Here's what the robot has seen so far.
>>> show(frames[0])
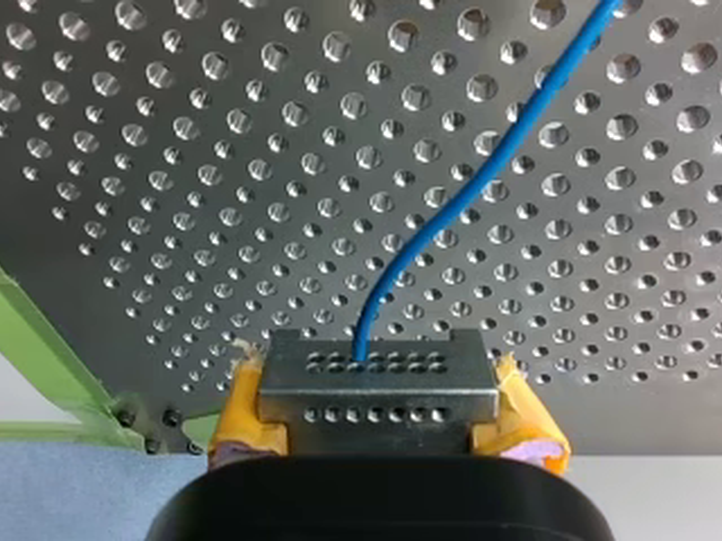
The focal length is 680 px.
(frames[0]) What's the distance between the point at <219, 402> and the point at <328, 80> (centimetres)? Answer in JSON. {"estimate_cm": 21.2}
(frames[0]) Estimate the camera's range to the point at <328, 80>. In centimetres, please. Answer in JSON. {"estimate_cm": 21.6}
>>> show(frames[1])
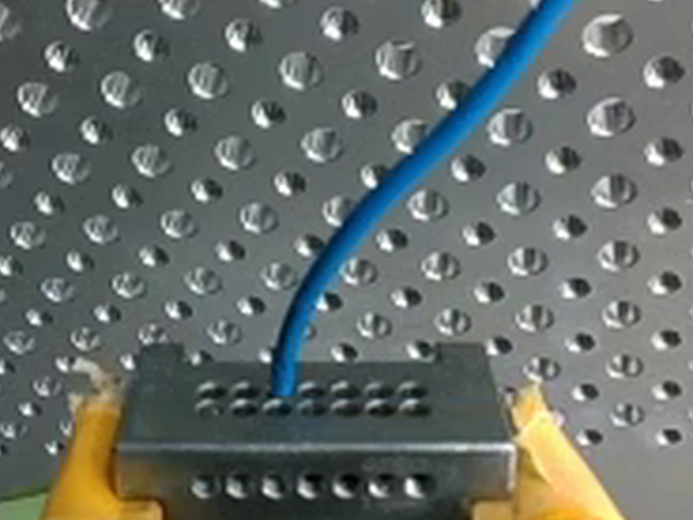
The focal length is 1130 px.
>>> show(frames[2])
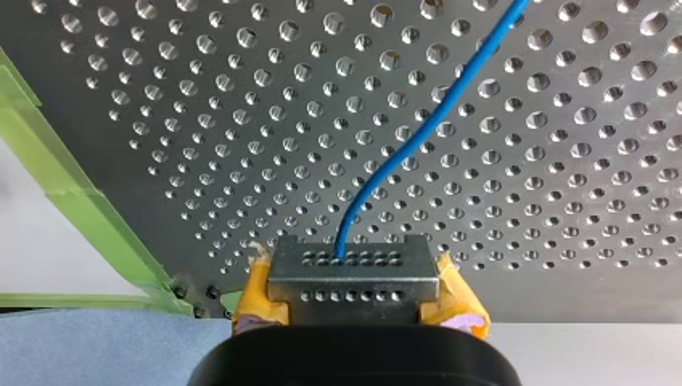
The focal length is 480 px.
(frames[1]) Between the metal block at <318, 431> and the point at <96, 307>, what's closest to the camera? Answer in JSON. {"estimate": "metal block at <318, 431>"}
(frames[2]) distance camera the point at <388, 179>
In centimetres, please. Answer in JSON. {"estimate_cm": 26.8}
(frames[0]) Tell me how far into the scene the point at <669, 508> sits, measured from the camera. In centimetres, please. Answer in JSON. {"estimate_cm": 38.7}
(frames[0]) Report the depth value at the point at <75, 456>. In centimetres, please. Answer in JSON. {"estimate_cm": 45.8}
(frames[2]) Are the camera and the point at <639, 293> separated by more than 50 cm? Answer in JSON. {"estimate": false}
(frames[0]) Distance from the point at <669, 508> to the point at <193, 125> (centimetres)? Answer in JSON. {"estimate_cm": 33.5}
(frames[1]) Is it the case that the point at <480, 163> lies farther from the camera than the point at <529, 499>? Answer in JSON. {"estimate": true}
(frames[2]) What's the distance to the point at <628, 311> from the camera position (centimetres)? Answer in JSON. {"estimate_cm": 32.3}
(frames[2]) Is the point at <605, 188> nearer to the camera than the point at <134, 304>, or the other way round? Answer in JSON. {"estimate": "point at <605, 188>"}
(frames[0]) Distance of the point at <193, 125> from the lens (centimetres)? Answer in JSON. {"estimate_cm": 23.7}
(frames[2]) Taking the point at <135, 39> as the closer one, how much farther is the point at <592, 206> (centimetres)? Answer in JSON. {"estimate_cm": 3.4}
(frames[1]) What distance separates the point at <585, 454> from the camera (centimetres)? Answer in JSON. {"estimate_cm": 32.5}
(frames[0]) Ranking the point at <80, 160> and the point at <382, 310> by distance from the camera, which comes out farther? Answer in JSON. {"estimate": "point at <382, 310>"}
